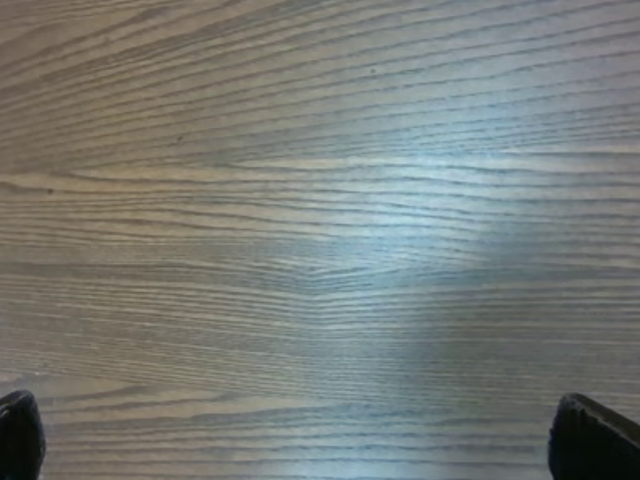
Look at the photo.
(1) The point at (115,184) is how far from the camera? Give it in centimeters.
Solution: The camera is 39.4cm from the point at (115,184).
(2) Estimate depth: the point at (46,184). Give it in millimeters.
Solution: Maybe 409mm.
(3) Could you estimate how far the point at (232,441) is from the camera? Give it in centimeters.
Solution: It's 37.3cm away.
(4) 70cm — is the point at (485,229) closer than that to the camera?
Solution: yep
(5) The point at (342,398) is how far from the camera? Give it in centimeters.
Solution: Depth: 35.3cm.
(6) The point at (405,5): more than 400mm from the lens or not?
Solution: nope
